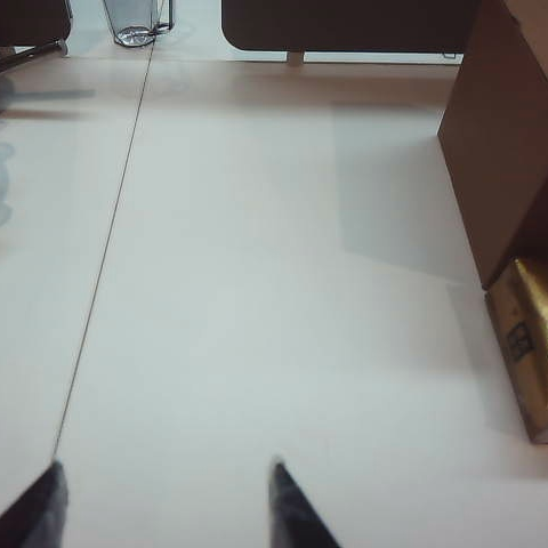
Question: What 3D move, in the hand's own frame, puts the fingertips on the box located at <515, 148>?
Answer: right: 246mm / down: 35mm / forward: 355mm

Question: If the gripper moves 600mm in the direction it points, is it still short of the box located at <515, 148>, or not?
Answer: no

